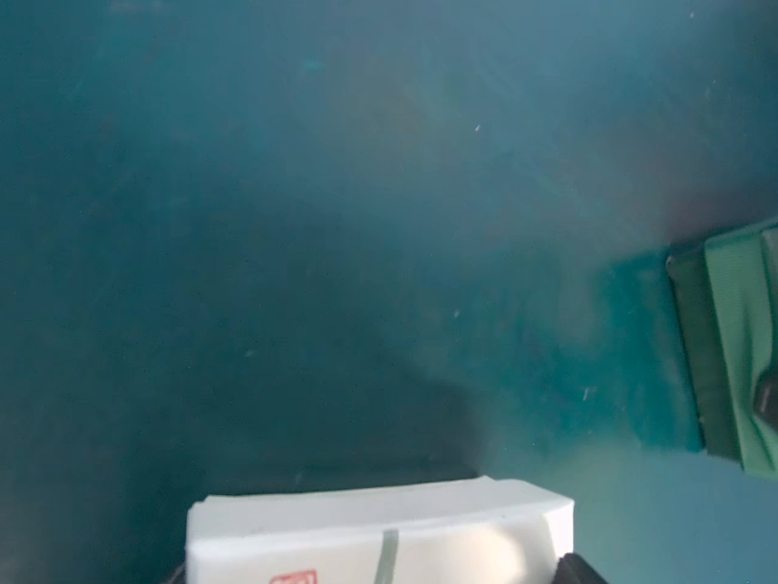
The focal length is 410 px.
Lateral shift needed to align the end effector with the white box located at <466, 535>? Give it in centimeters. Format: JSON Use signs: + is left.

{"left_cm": -1.8}

